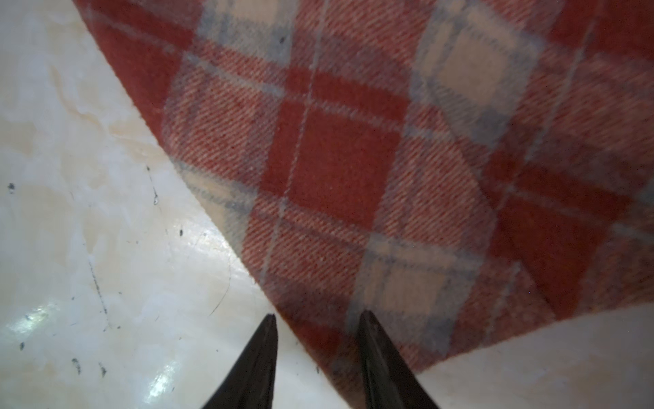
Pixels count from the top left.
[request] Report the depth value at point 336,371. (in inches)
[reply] 4.0 in, roughly.
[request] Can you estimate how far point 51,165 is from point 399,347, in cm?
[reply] Around 18.3 cm.
